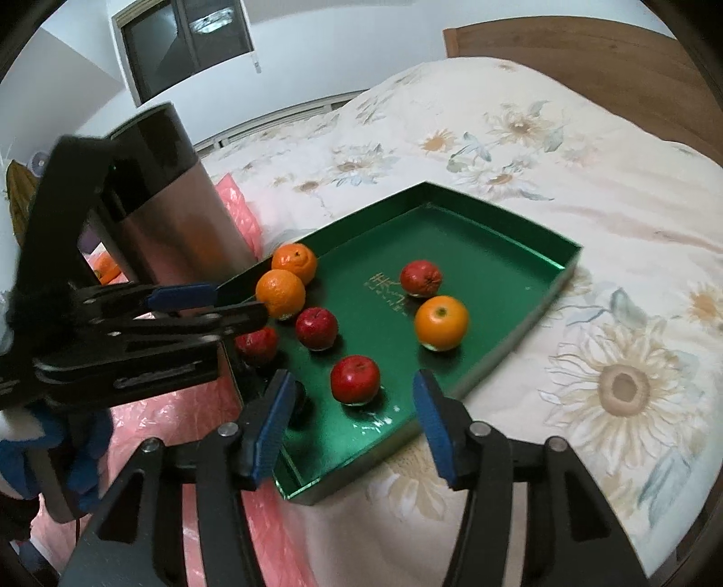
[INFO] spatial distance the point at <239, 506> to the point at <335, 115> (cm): 121.6
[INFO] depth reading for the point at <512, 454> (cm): 6.6
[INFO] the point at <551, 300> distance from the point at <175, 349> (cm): 25.2
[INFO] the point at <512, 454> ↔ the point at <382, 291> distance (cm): 19.2
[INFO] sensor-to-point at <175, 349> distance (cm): 9.1
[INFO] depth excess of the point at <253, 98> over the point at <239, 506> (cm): 136.8
